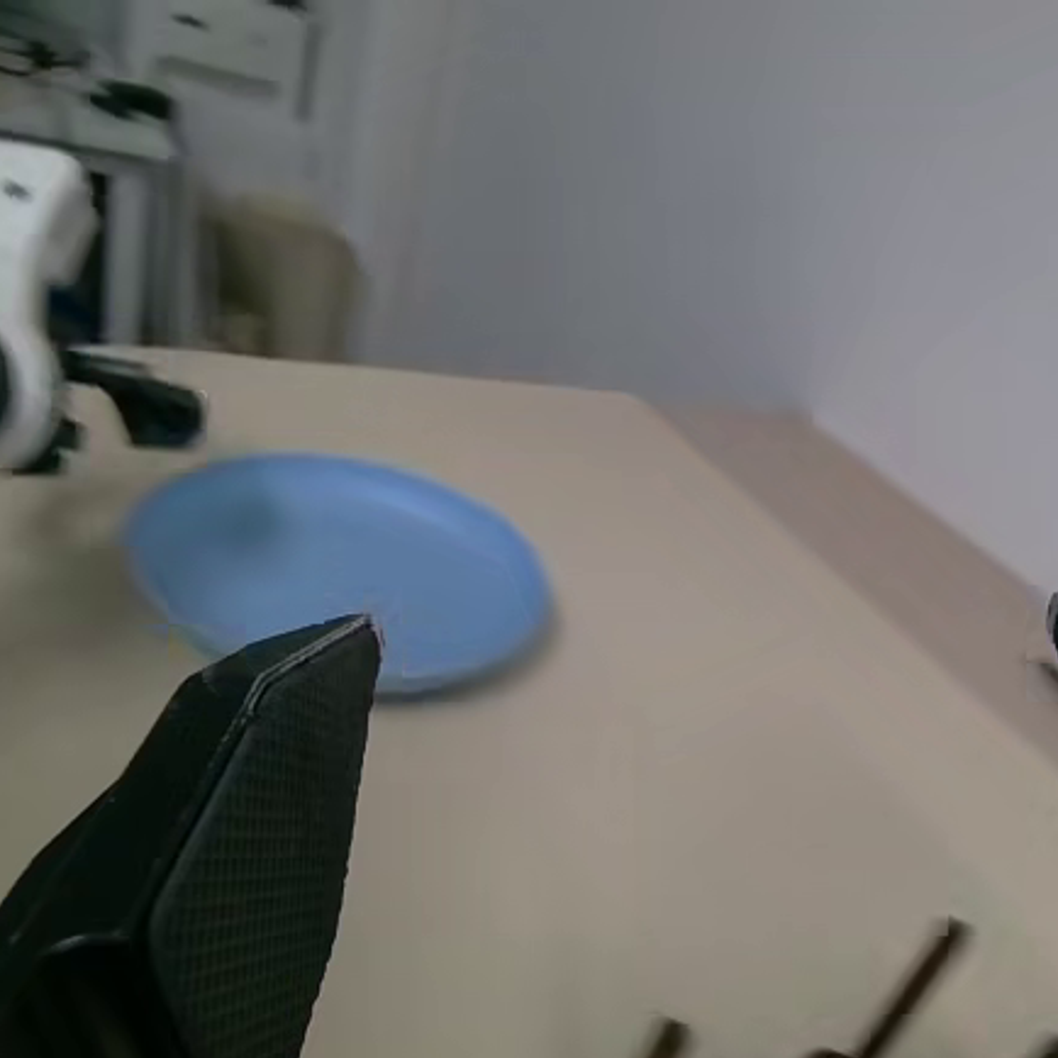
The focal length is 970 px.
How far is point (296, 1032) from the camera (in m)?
0.077
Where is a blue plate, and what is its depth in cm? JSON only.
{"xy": [466, 583], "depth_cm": 50.9}
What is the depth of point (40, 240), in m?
0.338
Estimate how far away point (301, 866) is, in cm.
7.8
